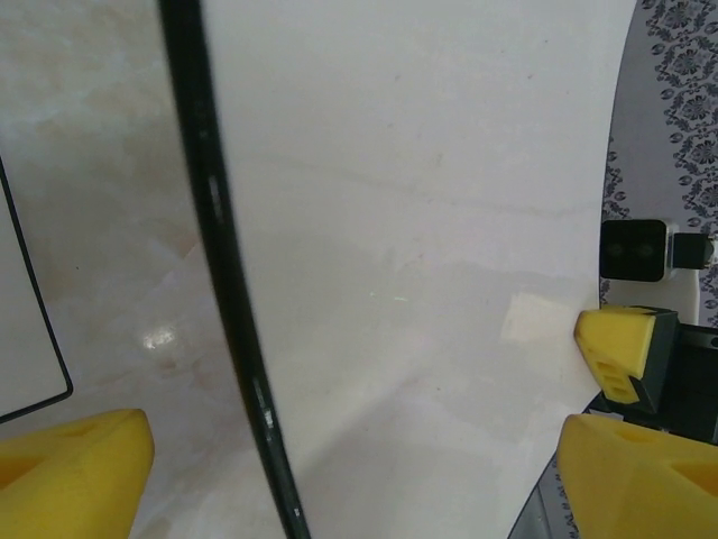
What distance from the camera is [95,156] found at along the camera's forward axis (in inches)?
10.78

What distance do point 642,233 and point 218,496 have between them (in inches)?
13.29

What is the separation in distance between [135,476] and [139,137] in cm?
26.9

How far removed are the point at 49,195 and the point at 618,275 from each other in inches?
14.33

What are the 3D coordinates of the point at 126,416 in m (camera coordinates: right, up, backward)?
(-0.045, -0.028, -0.087)

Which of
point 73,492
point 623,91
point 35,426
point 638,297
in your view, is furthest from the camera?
point 623,91

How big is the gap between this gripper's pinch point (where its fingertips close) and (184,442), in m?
0.237

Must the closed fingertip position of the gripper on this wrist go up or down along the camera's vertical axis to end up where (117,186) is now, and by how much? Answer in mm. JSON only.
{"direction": "up", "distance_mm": 90}

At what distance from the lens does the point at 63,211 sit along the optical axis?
0.831 ft

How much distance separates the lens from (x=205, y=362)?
0.312 m

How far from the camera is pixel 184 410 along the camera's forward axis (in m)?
0.293

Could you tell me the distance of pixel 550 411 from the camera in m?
0.222

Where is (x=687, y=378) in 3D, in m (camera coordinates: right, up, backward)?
(0.194, -0.061, -0.252)

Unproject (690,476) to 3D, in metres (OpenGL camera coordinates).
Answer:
(0.055, -0.033, -0.070)

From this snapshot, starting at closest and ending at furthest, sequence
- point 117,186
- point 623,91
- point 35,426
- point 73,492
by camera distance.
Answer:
point 73,492, point 35,426, point 117,186, point 623,91

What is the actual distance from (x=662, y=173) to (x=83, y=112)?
689 millimetres

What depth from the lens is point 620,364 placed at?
23.2 cm

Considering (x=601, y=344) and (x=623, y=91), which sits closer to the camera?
(x=601, y=344)

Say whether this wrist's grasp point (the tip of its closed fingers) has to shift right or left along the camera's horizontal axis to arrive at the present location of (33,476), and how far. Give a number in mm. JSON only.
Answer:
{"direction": "left", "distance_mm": 49}

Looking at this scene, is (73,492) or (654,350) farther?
(654,350)

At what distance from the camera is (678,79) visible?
0.574 metres

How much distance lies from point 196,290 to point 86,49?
0.559 feet

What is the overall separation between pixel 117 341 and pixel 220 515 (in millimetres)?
139

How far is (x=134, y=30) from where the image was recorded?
1.017ft

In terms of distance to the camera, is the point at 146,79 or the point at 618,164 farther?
the point at 618,164

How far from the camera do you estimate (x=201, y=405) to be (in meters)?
0.303

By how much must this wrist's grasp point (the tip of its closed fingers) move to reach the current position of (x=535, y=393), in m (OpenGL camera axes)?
(0.088, -0.024, -0.119)
